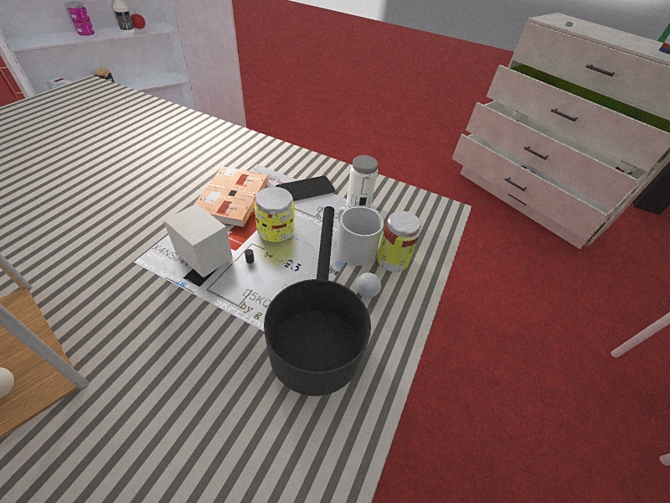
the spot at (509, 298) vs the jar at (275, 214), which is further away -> The spot at (509, 298).
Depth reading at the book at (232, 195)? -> Looks like 84.5 cm.
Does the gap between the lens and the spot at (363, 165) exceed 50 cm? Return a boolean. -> true
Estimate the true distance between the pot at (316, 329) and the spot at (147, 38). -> My estimate is 224.9 cm.
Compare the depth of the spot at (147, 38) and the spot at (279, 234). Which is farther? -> It would be the spot at (147, 38).
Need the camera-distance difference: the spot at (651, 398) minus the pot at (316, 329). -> 64.4 cm farther.
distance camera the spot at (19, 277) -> 62.2 cm from the camera.
